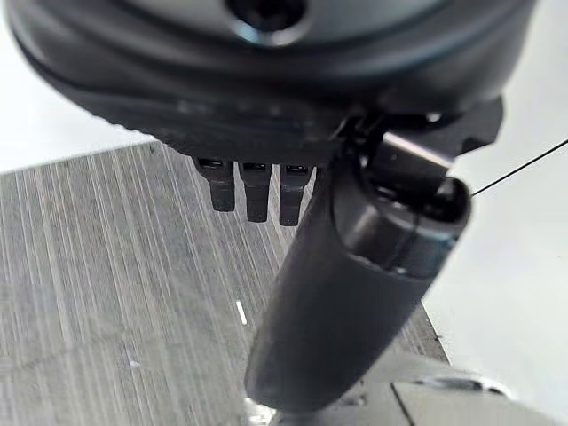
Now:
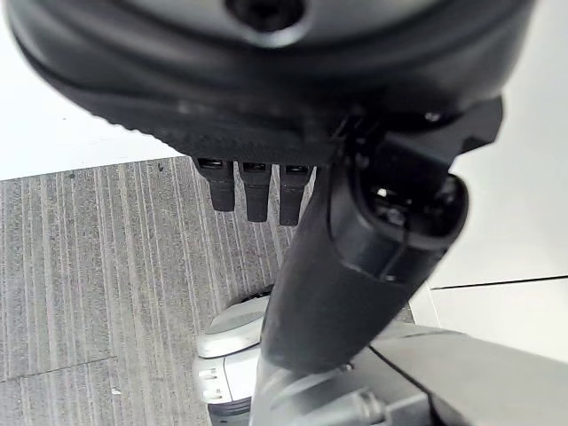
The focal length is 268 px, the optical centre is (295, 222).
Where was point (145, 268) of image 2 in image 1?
[148, 243]
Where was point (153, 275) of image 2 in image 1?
[157, 249]
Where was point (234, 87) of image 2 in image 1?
on the gripper
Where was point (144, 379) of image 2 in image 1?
[161, 348]
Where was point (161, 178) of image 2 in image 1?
[153, 159]
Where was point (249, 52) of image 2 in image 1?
on the gripper
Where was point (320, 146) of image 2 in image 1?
on the gripper
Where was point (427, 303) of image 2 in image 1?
hidden
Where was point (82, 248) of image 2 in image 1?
[84, 232]
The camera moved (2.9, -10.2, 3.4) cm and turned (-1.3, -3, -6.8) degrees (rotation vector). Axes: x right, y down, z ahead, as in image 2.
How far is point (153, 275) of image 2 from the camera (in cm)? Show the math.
Match in image 1: (157, 249)
Lens distortion: small
With the camera's turn undone = (157, 249) rotated by (1.3, 3, 6.8) degrees = (173, 227)
Disparity in y = 227 - 275 = -48 px
Pixels from centre = 227 - 222 = 5 px
Depth = (focal length · move down - pixels from centre · move ahead) / disparity = (268 · (-10.2) - 5 · 3.4) / (-48) = (-2733.6 - 17) / (-48) = -2750.6 / (-48) = 57.3 cm
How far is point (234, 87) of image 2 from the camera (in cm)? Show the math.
Match in image 1: it moves with the camera, so can't triangulate
Estimated depth ≈ 4.5 cm
